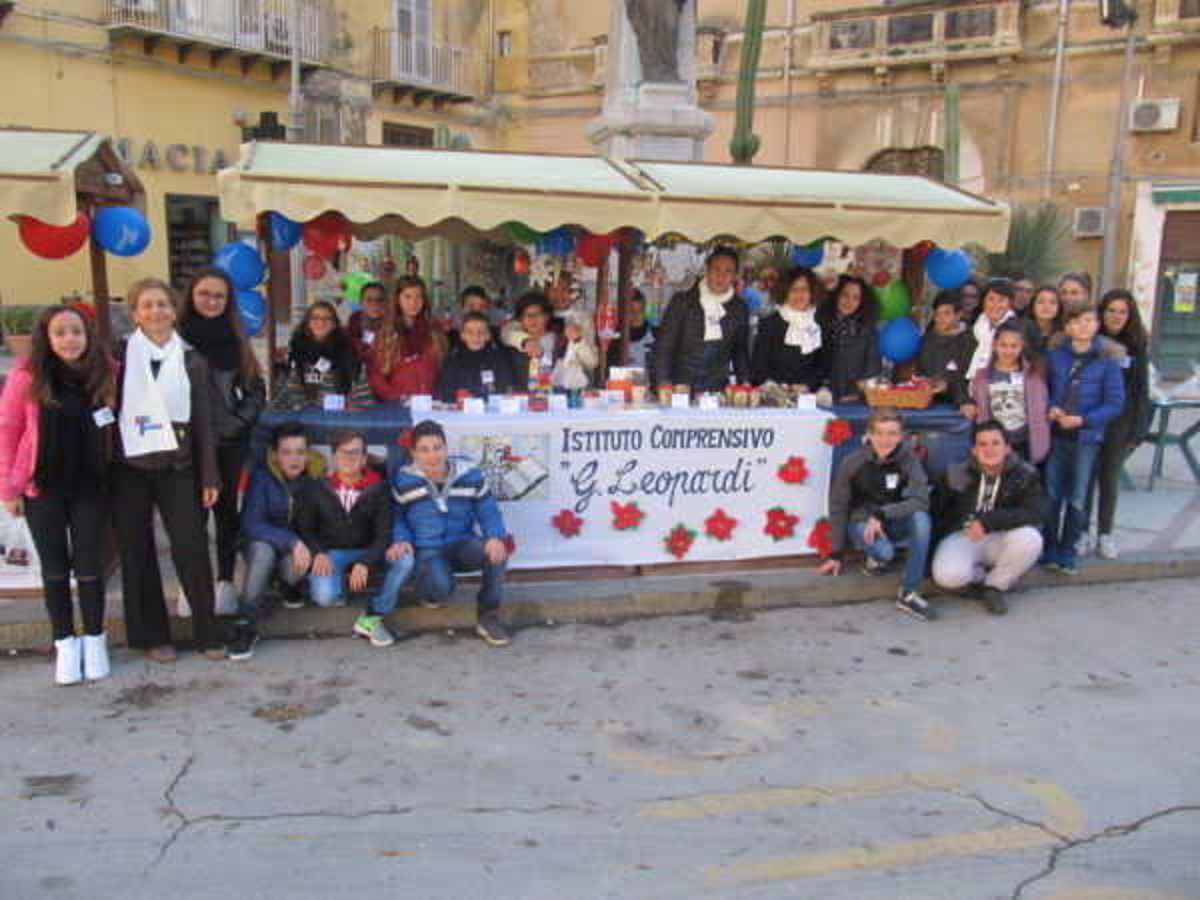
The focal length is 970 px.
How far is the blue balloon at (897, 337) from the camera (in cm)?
659.4
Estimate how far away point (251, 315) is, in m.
6.22
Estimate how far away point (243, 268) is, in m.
5.98
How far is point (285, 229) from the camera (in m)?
6.24
